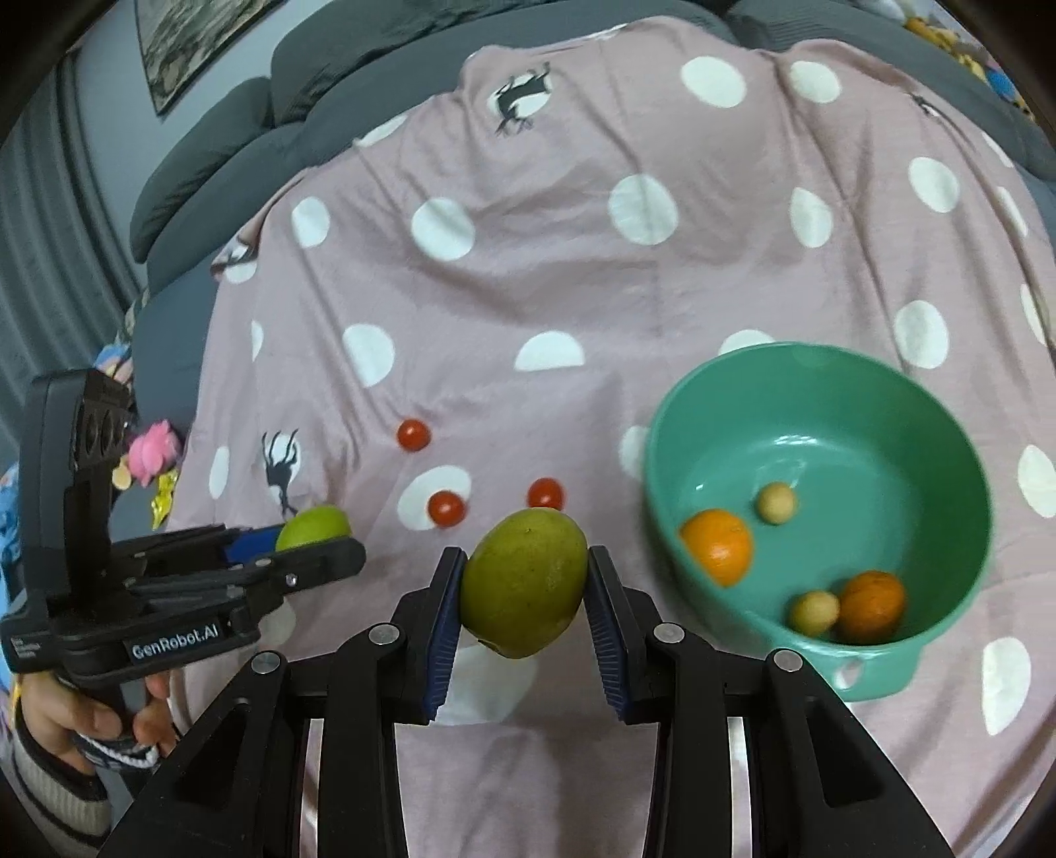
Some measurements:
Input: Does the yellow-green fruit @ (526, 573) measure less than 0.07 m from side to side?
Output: yes
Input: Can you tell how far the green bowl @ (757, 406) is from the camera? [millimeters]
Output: The depth is 244 mm.
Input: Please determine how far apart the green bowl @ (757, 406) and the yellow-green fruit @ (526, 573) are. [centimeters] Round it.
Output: It comes to 22 cm.
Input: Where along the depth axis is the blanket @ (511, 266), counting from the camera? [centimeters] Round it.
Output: Approximately 37 cm.
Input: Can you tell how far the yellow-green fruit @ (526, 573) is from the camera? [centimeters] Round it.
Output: Close to 10 cm.
